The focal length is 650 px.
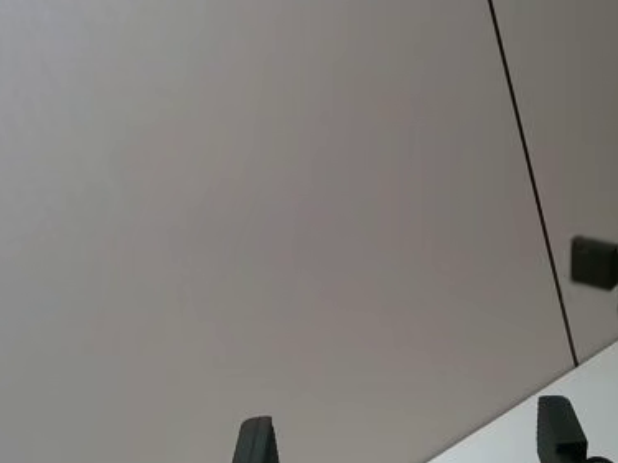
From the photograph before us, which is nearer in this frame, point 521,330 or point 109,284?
point 109,284

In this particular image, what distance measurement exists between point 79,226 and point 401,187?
230mm

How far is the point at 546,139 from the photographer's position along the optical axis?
545mm

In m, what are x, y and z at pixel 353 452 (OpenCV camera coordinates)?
(0.036, 0.176, 0.520)

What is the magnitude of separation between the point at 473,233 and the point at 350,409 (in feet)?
0.57

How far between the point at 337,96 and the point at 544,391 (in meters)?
0.33

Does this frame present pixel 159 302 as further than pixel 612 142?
No

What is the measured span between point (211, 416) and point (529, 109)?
0.35 m

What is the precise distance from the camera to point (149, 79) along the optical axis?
0.42 metres

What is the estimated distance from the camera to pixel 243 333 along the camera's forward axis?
0.47 m

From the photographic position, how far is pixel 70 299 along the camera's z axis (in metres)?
0.43

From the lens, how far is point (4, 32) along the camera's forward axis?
1.284ft

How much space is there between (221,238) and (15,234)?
12.5 centimetres

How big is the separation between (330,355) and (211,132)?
0.19 m

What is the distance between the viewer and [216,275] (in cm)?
45.9

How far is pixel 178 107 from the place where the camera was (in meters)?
0.43

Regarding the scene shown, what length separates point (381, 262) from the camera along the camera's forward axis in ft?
1.66

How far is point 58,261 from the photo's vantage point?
1.380ft

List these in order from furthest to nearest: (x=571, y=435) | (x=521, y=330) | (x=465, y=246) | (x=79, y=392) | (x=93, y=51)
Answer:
1. (x=521, y=330)
2. (x=465, y=246)
3. (x=79, y=392)
4. (x=93, y=51)
5. (x=571, y=435)

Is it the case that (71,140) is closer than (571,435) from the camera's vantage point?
No

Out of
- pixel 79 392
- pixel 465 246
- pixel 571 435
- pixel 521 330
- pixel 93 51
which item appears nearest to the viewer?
pixel 571 435

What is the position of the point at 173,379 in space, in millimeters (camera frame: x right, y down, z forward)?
(-91, 101, 458)

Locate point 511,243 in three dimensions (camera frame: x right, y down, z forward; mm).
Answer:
(176, 10, 548)
